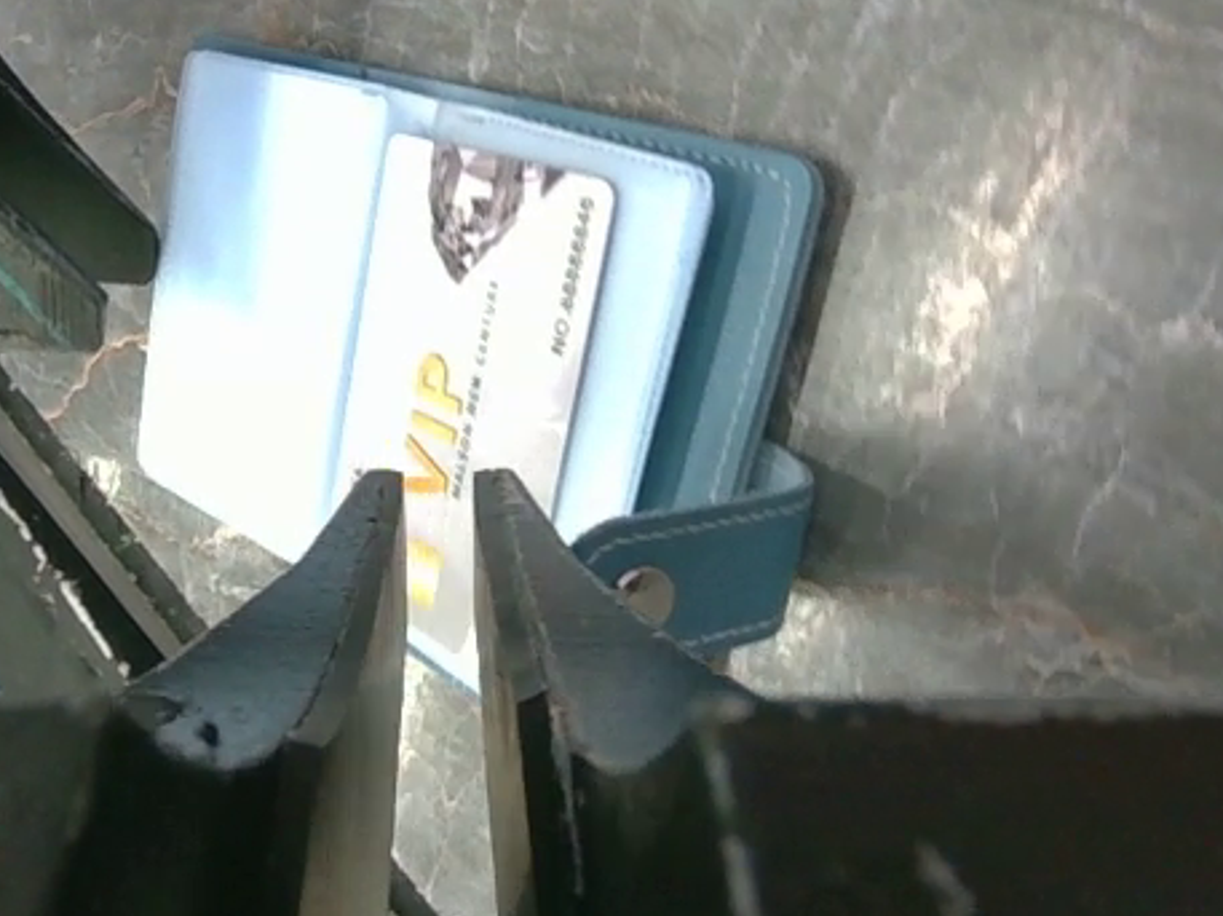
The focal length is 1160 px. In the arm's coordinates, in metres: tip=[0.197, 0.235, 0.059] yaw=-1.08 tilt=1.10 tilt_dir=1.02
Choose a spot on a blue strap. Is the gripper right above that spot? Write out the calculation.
Blue strap: pixel (710, 555)
Where the gripper would land: (606, 470)
Offset right in the image ≈ 0.024 m
Offset up in the image ≈ -0.008 m
Image right, in the arm's axes = (cos(yaw), sin(yaw)) = (cos(-1.08), sin(-1.08)) = (0.471, -0.882)
Image up, in the arm's axes = (-sin(yaw), cos(yaw)) = (0.882, 0.471)
Move = offset right × image right + offset up × image up = 0.024 × (0.471, -0.882) + (-0.008) × (0.882, 0.471) = (0.004, -0.025) m
Goal = tip + move = (0.197, 0.235) + (0.004, -0.025) = (0.201, 0.210) m
Distance to move = √(0.004² + (-0.025)²) = 0.025 m
Lined up (within 0.02 m)? 0.025 ≥ 0.02, so no
